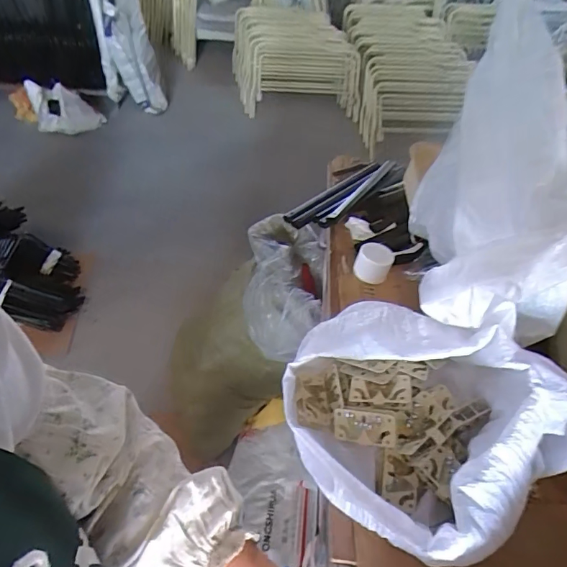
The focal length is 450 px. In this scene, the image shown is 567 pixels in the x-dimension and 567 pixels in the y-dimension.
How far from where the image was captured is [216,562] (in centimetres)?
32.2

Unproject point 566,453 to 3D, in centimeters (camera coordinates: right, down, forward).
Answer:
(32.8, 19.7, 51.8)

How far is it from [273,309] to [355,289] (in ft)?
1.255

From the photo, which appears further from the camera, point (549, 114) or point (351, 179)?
point (351, 179)

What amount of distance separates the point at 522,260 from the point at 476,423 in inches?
9.14

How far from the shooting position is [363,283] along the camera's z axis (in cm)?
85.4

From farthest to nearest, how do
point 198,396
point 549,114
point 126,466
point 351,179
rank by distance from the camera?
point 198,396 > point 351,179 > point 549,114 > point 126,466

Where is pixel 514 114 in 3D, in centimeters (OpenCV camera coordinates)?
(30.8, -22.5, 59.4)

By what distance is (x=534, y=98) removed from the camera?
21.87 inches

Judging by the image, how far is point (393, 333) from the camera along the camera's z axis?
0.598 m

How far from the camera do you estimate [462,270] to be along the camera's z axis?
1.697 ft

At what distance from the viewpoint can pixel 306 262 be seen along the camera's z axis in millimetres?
1309

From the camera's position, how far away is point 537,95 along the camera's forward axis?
1.820ft

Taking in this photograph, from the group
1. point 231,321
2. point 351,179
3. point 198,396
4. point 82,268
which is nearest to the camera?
point 351,179

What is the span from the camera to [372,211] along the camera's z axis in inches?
40.51

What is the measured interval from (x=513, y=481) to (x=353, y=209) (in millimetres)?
685

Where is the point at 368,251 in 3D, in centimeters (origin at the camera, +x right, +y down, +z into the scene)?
(15.8, -6.0, 83.5)

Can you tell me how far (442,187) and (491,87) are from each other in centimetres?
19.9

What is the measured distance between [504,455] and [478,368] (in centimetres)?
15.5

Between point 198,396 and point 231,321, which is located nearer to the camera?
point 231,321

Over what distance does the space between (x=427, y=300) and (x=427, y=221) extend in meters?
0.307

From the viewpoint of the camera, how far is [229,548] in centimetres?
32.9

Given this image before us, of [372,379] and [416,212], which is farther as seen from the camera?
[416,212]
